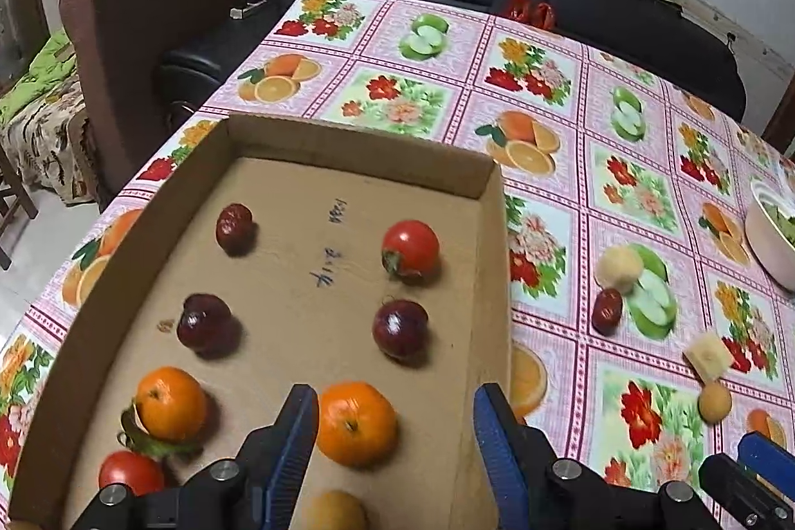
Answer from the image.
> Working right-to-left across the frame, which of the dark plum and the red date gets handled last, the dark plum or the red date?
The red date
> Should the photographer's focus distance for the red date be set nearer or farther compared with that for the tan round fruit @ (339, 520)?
Farther
